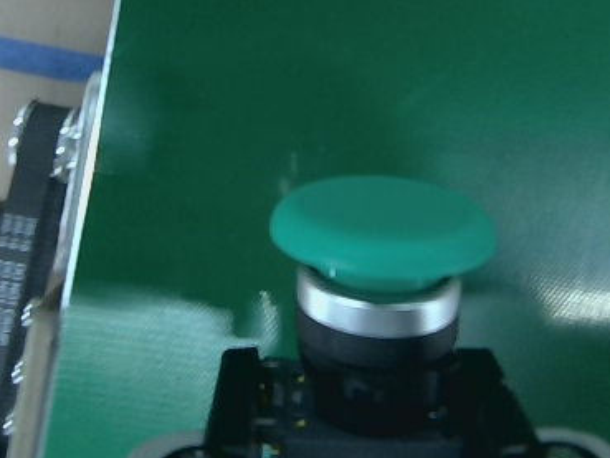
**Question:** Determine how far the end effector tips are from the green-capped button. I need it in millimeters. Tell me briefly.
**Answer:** Around 40 millimeters to the green-capped button.

